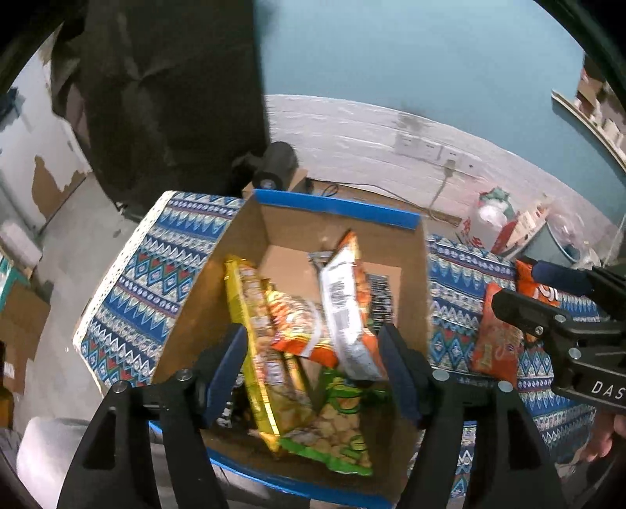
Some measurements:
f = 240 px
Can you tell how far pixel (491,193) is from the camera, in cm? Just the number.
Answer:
65.0
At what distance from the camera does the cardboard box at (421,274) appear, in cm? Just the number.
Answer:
23.5
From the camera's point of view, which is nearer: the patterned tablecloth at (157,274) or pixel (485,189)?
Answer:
patterned tablecloth at (157,274)
